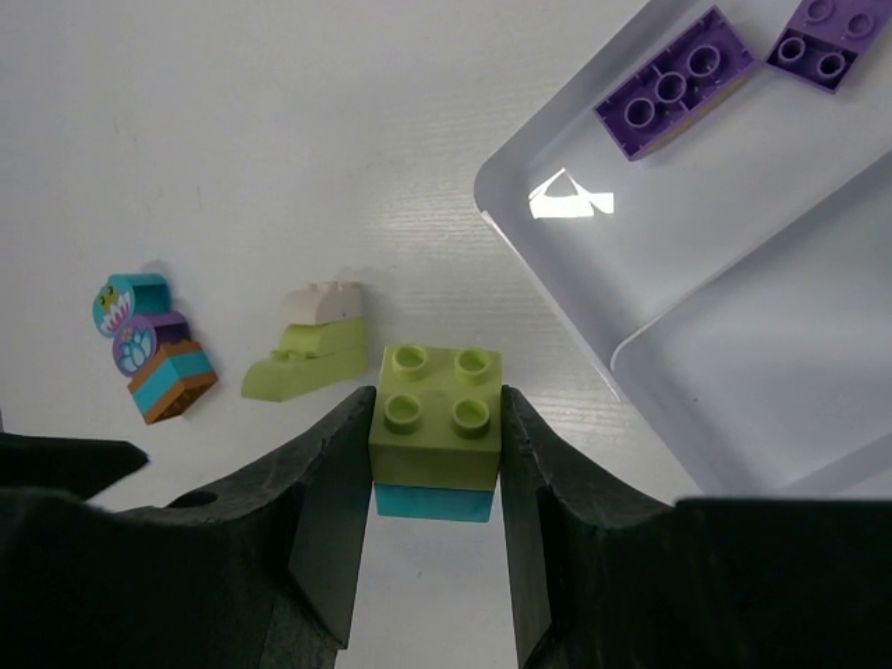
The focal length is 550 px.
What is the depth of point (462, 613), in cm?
36.0
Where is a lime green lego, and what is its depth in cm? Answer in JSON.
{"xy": [435, 438], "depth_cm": 12.8}
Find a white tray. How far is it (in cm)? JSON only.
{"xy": [750, 356], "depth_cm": 25.8}
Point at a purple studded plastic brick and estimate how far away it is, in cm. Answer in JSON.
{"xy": [704, 66], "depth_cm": 23.6}
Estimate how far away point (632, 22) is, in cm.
22.9
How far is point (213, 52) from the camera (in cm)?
39.2
